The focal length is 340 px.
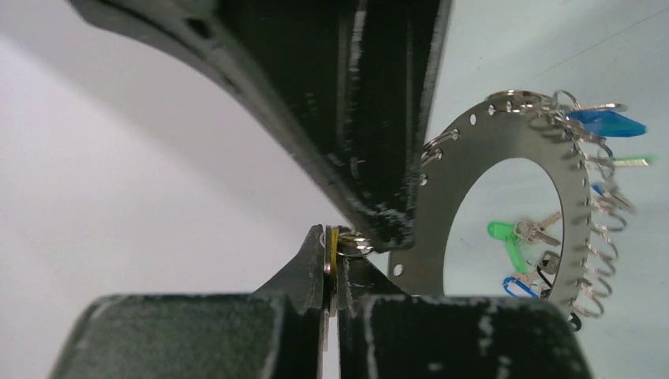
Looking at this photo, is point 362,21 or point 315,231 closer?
point 362,21

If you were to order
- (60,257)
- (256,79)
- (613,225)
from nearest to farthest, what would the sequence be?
(256,79) → (613,225) → (60,257)

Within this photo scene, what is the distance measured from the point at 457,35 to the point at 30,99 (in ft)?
2.116

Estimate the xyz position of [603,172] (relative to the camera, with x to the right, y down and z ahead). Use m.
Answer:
(0.259, -0.017, 0.327)

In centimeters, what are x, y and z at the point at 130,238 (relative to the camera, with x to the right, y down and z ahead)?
(-33.7, 8.0, 55.1)

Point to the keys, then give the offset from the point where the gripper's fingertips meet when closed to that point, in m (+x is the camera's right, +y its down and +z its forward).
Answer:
(529, 233), offset (0.228, 0.032, 0.248)

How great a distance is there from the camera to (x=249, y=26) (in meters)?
0.078

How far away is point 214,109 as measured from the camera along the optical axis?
64.0 cm

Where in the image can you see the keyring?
(513, 134)

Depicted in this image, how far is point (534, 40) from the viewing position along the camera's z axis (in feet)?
1.247

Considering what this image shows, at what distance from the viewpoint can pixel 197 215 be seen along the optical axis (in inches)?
23.70

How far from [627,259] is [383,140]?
35.2 cm

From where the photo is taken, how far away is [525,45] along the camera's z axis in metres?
0.389

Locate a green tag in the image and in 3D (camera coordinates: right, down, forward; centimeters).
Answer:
(504, 238), at (21.2, 6.1, 42.9)

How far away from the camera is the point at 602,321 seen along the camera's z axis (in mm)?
338

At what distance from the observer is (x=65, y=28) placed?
54.8 cm

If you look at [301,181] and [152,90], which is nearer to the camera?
[152,90]

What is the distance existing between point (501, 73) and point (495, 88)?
1.9cm

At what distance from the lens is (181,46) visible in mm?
94

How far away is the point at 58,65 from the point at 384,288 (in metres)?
0.682
